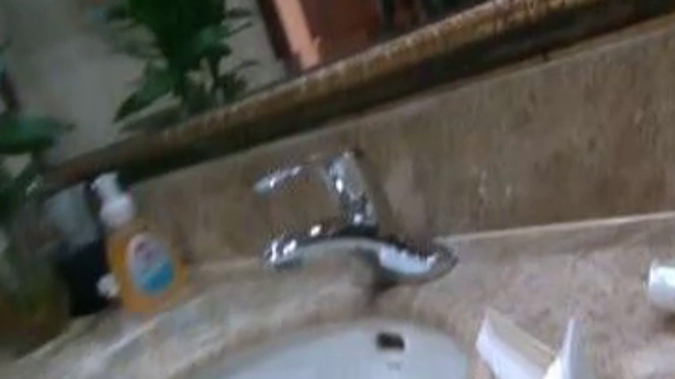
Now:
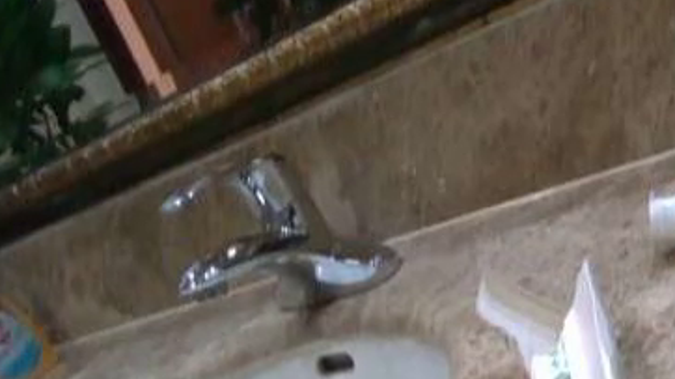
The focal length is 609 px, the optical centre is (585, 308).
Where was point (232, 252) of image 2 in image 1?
[314, 230]
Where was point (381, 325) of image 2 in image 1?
[426, 319]
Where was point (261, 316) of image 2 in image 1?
[338, 284]
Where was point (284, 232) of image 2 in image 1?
[356, 220]
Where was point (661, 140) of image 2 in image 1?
out of view
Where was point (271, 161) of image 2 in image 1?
[353, 154]
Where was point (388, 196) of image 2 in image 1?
[454, 198]
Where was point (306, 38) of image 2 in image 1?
[393, 48]
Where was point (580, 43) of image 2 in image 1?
[629, 93]
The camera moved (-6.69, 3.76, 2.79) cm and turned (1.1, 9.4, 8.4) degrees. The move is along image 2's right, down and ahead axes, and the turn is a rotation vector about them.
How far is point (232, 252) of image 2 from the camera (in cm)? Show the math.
Same point in image 1: (314, 230)
Lens distortion: small, but non-square pixels can throw off triangulation
Depth ≈ 50.5 cm
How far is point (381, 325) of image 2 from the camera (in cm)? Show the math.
Same point in image 1: (426, 319)
Lens distortion: small
Corrected for the turn = (426, 319) rotated by (-1.1, -9.4, -8.4) degrees = (318, 364)
Disparity in x = 318 - 381 = -63 px
Pixels from centre = 318 - 585 = -267 px
Depth = (focal length × move right - pixels from centre × move ahead) / disparity = (609 × (-6.69) - (-267) × 2.79) / (-63) = (-4074.21 - (-744.93)) / (-63) = -3329.28 / (-63) = 52.8 cm
